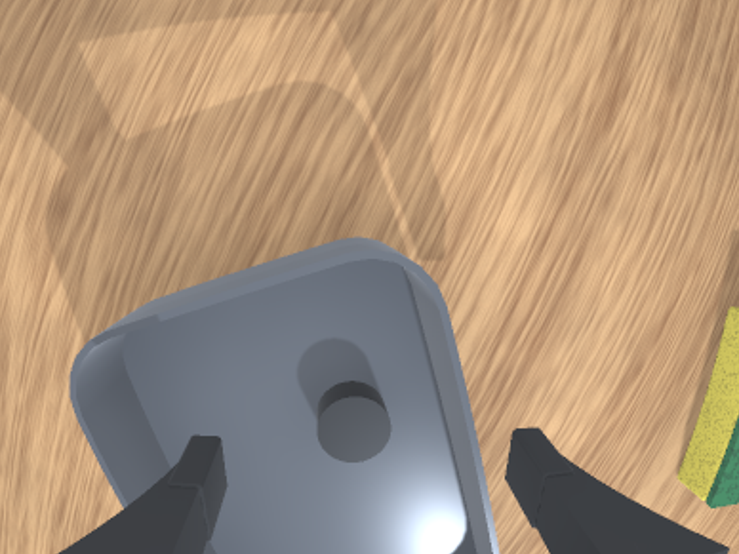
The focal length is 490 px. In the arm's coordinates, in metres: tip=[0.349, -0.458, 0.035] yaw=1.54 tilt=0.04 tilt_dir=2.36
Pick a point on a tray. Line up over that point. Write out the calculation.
Tray: pixel (265, 412)
Where the gripper would land: (359, 414)
Offset right in the picture: about -0.033 m
Offset up in the picture: about -0.005 m
Picture right, in the arm's axes = (cos(yaw), sin(yaw)) = (cos(1.54), sin(1.54)) = (0.031, 1.000)
Picture up, in the arm's axes = (-sin(yaw), cos(yaw)) = (-1.000, 0.031)
Move = offset right * picture right + offset up * picture up = -0.033 * (0.031, 1.000) + (-0.005) * (-1.000, 0.031) = (0.004, -0.033) m
Goal = tip + move = (0.349, -0.458) + (0.004, -0.033) = (0.353, -0.491) m
Length of the move = sqrt(0.004^2 + (-0.033)^2) = 0.033 m
Lined up to begin with (within 0.02 m)? 0.033 >= 0.02, so no
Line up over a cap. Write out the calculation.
Cap: pixel (353, 421)
Where the gripper would land: (359, 414)
Offset right in the picture: about -0.002 m
Offset up in the picture: about -0.002 m
Picture right, in the arm's axes = (cos(yaw), sin(yaw)) = (cos(1.54), sin(1.54)) = (0.031, 1.000)
Picture up, in the arm's axes = (-sin(yaw), cos(yaw)) = (-1.000, 0.031)
Move = offset right * picture right + offset up * picture up = -0.002 * (0.031, 1.000) + (-0.002) * (-1.000, 0.031) = (0.002, -0.002) m
Goal = tip + move = (0.349, -0.458) + (0.002, -0.002) = (0.351, -0.460) m
Length of the move = sqrt(0.002^2 + (-0.002)^2) = 0.003 m
Lined up to begin with (within 0.02 m)? 0.003 < 0.02, so yes
